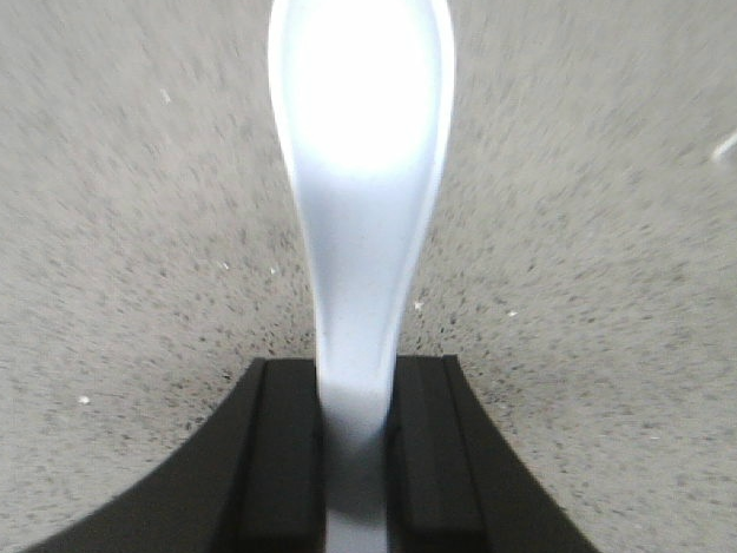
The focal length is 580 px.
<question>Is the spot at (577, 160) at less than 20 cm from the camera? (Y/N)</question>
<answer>N</answer>
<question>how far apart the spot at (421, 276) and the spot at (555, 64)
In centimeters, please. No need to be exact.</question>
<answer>approx 14 cm</answer>
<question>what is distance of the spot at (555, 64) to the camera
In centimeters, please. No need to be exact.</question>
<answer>Depth: 32 cm.</answer>
